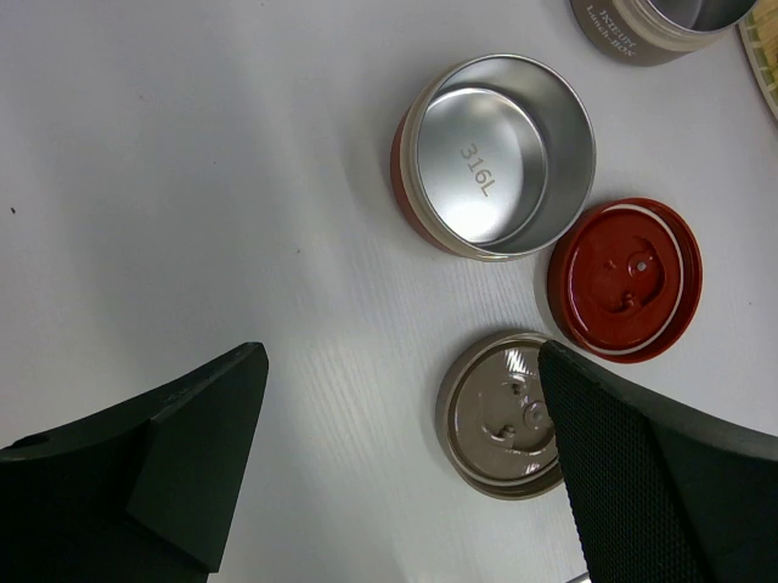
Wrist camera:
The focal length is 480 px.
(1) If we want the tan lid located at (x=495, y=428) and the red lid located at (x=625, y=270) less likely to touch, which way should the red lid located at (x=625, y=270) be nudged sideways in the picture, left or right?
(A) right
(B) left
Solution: A
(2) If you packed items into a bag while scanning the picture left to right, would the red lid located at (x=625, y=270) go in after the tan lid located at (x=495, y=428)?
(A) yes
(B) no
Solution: A
